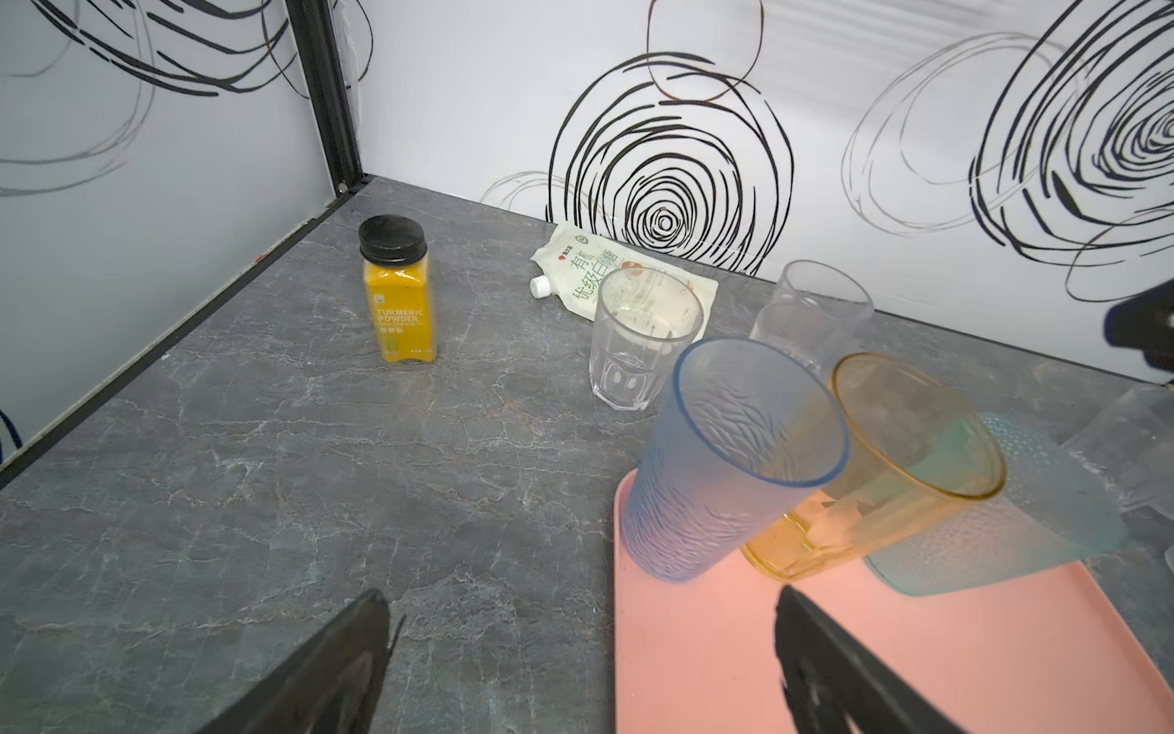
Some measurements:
The yellow bottle is the goal: which vertical direction on screen gets the salmon-pink tray at (x=1025, y=656) there?
1) down
2) up
2)
left or right: which way does the salmon-pink tray at (x=1025, y=656) go to reach the yellow bottle?
1) right
2) left
2)
I'm curious, is the yellow bottle wider than 2 centimeters?
1) Yes
2) No
1)
